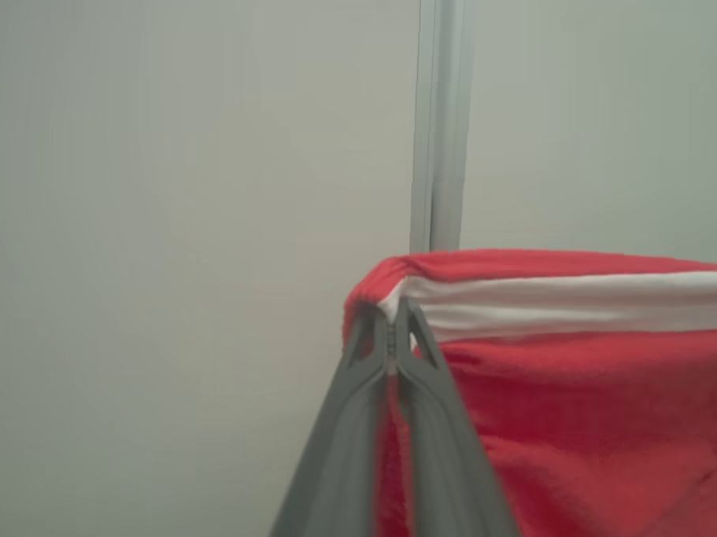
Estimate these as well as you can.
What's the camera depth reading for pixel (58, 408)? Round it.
32 cm
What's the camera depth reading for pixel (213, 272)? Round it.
36 cm
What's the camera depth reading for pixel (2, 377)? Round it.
31 cm
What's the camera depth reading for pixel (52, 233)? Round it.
31 cm
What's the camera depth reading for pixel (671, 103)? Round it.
54 cm
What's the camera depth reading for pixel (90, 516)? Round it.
35 cm
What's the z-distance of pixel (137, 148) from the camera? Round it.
32 cm
